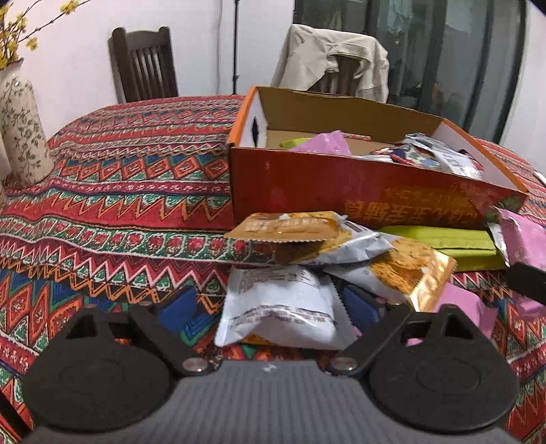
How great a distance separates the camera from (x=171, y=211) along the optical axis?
0.221 meters

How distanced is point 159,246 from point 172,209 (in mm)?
47

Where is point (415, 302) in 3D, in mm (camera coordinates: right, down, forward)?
(86, 44, 129)

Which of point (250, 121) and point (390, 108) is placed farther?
point (390, 108)

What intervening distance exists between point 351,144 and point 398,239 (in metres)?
0.233

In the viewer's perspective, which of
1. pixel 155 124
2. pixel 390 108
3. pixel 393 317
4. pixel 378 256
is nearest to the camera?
pixel 393 317

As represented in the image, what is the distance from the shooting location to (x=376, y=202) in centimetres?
19.1

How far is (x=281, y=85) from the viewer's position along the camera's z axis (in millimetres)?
1065

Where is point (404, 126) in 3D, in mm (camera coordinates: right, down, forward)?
(222, -167, 357)

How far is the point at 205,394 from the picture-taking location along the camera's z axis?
0.157ft

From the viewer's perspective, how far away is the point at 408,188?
0.179 meters

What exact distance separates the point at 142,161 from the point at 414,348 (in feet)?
1.092

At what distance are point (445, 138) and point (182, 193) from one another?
403 mm

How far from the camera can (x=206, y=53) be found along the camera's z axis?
122.5cm

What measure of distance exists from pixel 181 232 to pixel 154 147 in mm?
190

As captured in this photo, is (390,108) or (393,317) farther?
(390,108)

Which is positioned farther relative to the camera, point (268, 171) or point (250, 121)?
point (250, 121)

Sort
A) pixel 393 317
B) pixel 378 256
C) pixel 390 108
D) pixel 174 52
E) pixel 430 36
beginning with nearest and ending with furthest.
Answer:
pixel 393 317 → pixel 378 256 → pixel 390 108 → pixel 174 52 → pixel 430 36

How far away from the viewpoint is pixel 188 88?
1.160 meters

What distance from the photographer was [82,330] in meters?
0.070

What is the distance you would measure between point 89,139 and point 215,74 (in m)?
1.338

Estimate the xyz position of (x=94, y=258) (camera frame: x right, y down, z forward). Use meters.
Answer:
(-0.145, 0.025, 0.173)

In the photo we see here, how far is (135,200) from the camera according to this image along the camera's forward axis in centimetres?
23.0
